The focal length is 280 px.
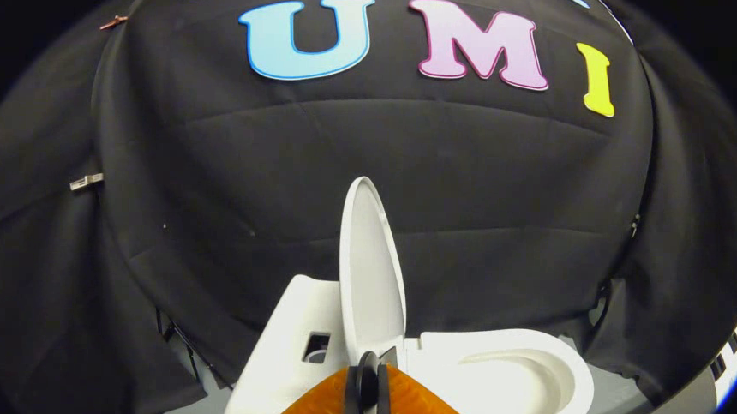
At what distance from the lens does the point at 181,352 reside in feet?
3.304

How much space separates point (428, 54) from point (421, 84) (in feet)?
0.335

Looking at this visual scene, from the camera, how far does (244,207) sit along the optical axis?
27.22 inches

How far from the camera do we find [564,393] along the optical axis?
1.194 ft

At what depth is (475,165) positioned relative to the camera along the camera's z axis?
69.5 centimetres

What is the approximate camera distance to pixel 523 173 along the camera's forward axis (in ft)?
2.313

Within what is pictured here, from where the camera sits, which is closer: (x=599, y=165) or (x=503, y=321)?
(x=599, y=165)

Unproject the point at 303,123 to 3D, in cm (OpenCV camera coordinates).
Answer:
(-15.1, -23.5, 63.5)

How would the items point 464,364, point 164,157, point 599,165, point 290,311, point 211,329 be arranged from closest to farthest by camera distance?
point 290,311 < point 464,364 < point 164,157 < point 599,165 < point 211,329

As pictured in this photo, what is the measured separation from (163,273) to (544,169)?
4.083ft

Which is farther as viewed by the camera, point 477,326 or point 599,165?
point 477,326

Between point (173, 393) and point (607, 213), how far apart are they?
79.73 inches

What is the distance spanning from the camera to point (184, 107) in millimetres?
583

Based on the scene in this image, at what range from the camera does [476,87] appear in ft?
2.045

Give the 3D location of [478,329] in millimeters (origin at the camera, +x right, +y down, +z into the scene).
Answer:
(417, 505, 891)

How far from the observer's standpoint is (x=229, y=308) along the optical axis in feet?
2.665

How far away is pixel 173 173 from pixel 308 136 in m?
0.398
